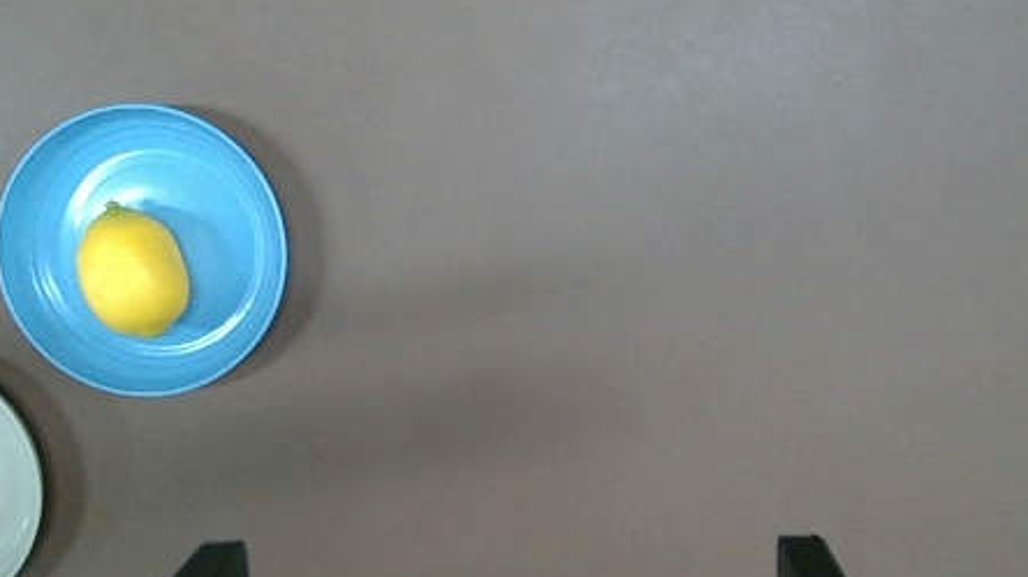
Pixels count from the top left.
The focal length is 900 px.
Between the blue plate at [156, 161] and the lemon, the bigger one in real life is the blue plate.
Answer: to be horizontally centred in the photo, the lemon moves right.
Looking at the image, the blue plate at [156, 161] is positioned relative to the lemon in this vertical direction: up.
